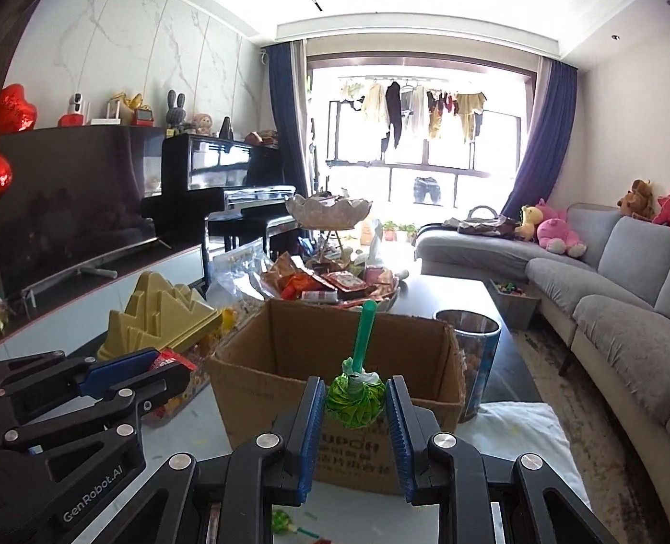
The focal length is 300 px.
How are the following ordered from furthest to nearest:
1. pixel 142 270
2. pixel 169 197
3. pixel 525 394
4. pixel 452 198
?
pixel 452 198 → pixel 169 197 → pixel 142 270 → pixel 525 394

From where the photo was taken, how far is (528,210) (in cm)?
206.8

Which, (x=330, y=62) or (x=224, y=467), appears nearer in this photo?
(x=224, y=467)

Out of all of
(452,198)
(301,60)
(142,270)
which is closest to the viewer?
(142,270)

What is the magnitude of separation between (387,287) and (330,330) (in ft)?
0.890

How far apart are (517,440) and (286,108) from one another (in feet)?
9.725

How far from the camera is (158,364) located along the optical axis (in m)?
0.139

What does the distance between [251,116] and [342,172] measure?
1.813m

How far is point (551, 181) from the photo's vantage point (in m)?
2.112

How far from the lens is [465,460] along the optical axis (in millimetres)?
60

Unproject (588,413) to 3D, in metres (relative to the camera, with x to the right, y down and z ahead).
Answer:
(0.986, 0.520, 0.730)

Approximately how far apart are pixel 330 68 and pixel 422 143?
1666 mm

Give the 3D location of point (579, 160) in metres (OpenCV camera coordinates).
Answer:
(2.266, -1.162, 1.952)

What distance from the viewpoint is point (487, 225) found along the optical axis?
6.292 feet

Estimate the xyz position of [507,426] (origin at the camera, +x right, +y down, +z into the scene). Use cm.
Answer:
(23.9, 21.0, 31.7)

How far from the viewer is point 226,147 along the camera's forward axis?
1972mm

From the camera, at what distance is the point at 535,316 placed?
143.0 centimetres

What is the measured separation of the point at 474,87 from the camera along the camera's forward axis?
8.617 ft

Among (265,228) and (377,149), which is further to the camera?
(377,149)

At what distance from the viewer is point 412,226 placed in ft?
12.538

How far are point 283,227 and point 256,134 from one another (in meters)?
0.962

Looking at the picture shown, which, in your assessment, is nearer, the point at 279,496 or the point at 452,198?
the point at 279,496

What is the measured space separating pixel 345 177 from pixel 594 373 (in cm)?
394.7
